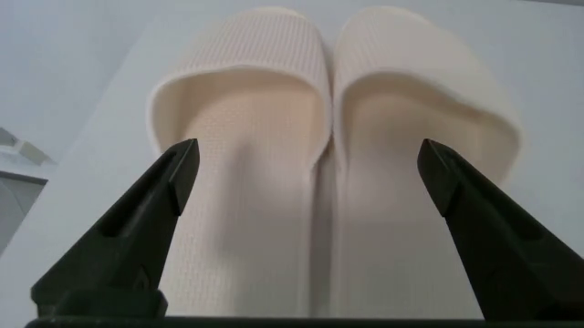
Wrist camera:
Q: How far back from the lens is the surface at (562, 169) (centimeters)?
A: approx. 15.8 centimeters
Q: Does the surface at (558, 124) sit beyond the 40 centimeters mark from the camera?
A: no
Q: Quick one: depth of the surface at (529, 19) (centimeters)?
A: approx. 22.2 centimeters
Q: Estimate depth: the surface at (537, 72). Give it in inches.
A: approx. 7.7 inches
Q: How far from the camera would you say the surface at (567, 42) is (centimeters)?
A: approx. 21.1 centimeters
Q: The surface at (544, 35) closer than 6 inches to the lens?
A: no
